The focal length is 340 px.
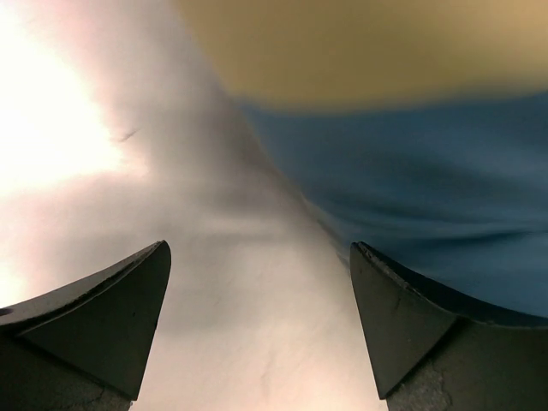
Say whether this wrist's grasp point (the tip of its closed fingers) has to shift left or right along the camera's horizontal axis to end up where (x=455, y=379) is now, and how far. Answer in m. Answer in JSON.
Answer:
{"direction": "right", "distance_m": 0.042}

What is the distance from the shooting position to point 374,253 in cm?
12.4

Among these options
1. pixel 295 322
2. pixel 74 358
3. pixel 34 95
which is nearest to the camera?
pixel 74 358

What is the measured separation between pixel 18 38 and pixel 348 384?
37.2 centimetres

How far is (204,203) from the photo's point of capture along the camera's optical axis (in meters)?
0.247

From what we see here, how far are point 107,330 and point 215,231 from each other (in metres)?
0.158

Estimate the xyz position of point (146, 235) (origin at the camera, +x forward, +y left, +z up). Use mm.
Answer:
(232, 84, -18)

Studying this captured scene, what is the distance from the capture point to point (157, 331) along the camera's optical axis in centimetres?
23.7

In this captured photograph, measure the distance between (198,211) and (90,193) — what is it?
0.071m

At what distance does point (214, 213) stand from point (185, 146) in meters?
0.052

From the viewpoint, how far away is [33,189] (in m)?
0.204

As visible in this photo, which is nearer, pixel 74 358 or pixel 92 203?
pixel 74 358

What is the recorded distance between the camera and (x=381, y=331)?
0.109 meters

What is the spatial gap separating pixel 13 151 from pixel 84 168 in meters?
0.038

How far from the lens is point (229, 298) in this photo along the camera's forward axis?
260 millimetres

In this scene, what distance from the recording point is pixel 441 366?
0.229 ft

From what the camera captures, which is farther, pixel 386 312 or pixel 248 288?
pixel 248 288

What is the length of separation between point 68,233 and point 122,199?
1.54 inches

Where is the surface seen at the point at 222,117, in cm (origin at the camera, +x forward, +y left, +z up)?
(25.0, 3.4, 6.8)

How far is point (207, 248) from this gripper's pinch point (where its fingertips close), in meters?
0.109

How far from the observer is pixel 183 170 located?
0.789 feet

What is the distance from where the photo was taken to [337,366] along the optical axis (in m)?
0.315

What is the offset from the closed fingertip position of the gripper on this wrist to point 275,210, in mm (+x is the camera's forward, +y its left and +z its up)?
(123, -11, 16)

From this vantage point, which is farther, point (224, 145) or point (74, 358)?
point (224, 145)

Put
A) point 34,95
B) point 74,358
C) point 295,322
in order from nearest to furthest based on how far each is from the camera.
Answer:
point 74,358, point 34,95, point 295,322

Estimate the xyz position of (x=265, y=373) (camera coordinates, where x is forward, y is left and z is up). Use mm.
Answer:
(279, 3, -137)

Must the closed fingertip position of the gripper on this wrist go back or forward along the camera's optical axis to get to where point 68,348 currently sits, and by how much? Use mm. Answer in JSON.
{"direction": "back", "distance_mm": 72}
